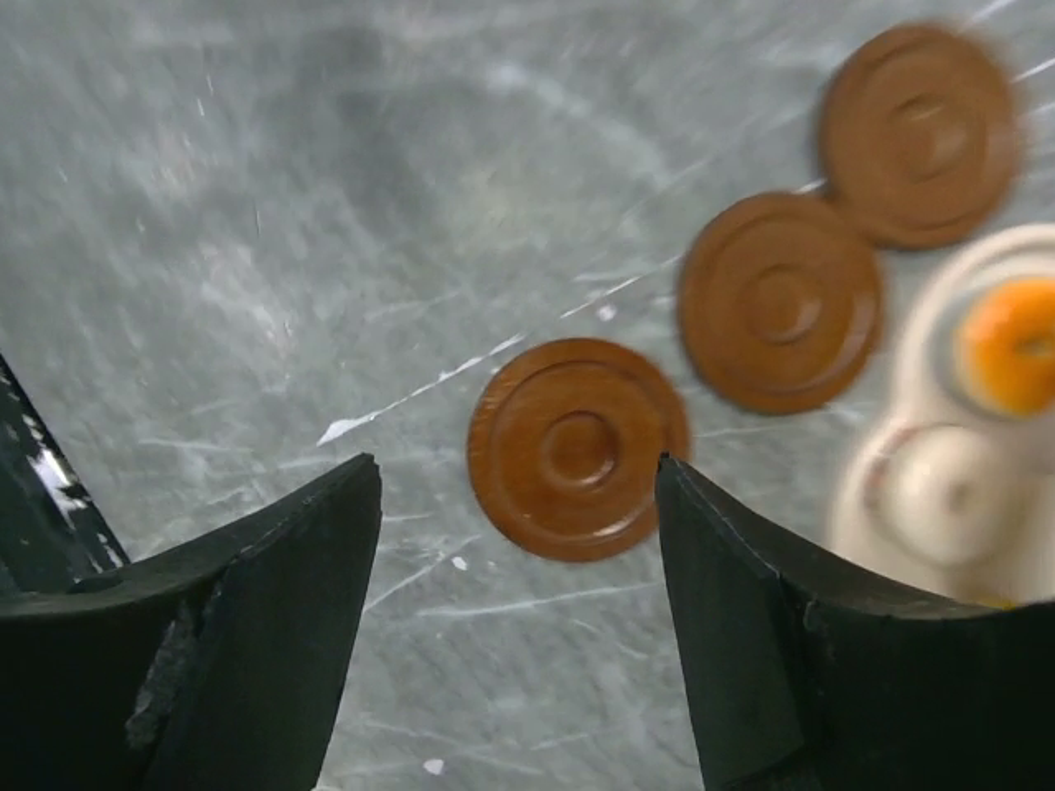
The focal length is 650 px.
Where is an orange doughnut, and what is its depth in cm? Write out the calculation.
Pixel: (1006, 336)
Edges: (1004, 282), (1004, 414)
Size in the image = 414 - 282 = 132 px
Physical size: about 6.4 cm
Distance from the camera = focal length * physical size / size in the image = 650 * 6.4 / 132 = 31.5 cm
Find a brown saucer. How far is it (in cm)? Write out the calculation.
Pixel: (572, 427)
Edges: (529, 549), (618, 347)
Size in the image = sqrt((618 - 529)^2 + (549 - 347)^2) = 221 px
Physical size: about 10.9 cm
Distance from the camera = focal length * physical size / size in the image = 650 * 10.9 / 221 = 32.1 cm
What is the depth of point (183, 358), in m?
0.298
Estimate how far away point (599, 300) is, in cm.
31.8
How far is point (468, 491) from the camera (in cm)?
31.8
